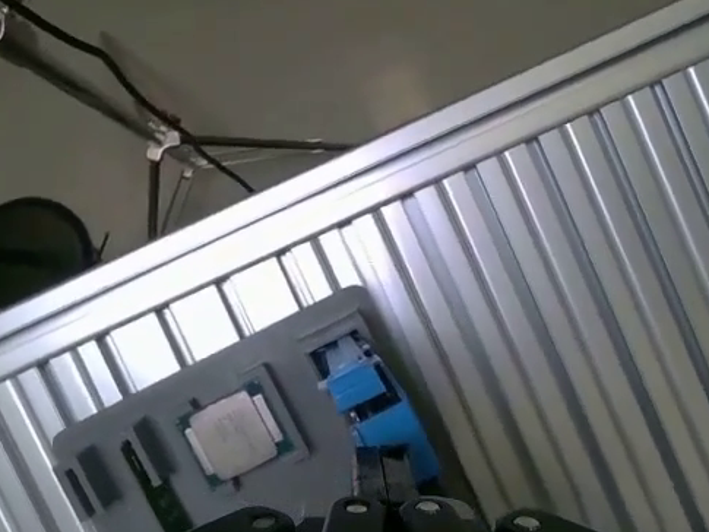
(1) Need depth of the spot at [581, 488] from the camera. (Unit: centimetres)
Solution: 34.2 cm from the camera.
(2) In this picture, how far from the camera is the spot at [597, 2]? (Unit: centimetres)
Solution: 117.9 cm.
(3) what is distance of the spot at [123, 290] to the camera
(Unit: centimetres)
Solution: Looks like 33.6 cm.
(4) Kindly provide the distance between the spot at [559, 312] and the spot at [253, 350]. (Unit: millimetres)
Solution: roughly 180 mm
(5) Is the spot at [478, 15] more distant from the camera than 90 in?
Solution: no
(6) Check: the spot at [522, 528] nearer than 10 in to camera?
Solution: yes
